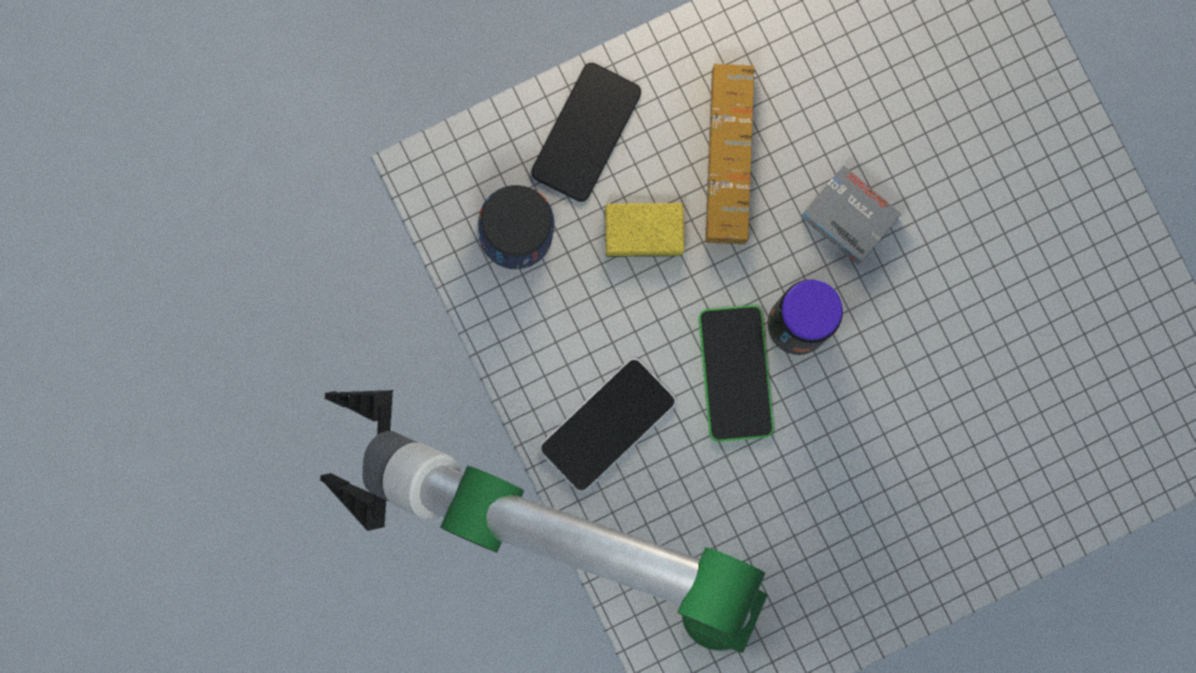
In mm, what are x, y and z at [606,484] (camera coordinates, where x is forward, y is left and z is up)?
(3057, -10, -166)

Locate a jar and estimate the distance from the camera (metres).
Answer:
(804, 317), 2.935 metres

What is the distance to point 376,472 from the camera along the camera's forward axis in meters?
2.793

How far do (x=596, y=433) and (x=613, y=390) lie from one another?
0.170 feet

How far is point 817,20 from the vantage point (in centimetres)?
312.5

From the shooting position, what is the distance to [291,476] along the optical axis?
3914mm

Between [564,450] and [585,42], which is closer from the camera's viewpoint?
[564,450]

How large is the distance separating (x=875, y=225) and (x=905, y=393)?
19.2cm

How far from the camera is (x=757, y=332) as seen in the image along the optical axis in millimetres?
3074

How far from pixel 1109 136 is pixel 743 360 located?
49.7 centimetres

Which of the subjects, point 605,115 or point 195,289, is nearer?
point 605,115

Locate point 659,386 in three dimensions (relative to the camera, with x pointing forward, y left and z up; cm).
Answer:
(306.3, -6.9, -5.6)

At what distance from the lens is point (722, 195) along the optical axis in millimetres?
3062

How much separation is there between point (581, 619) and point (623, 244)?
99.0 cm

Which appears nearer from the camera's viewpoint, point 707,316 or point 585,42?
point 707,316

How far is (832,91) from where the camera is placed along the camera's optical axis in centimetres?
311.6

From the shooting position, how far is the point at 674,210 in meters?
3.065

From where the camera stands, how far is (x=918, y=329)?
3.090 meters
